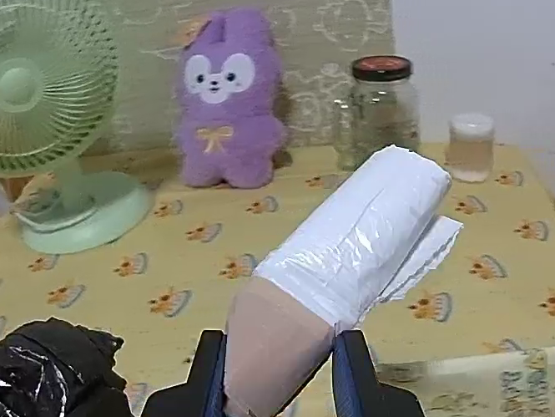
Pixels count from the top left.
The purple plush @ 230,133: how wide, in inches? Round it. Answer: approx. 5 in
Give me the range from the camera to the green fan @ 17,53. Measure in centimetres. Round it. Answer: approx. 41 cm
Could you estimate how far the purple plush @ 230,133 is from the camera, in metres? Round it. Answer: approx. 0.61 m
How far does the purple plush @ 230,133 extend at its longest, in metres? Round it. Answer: approx. 0.22 m
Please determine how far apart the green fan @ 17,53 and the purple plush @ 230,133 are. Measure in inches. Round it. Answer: approx. 11 in
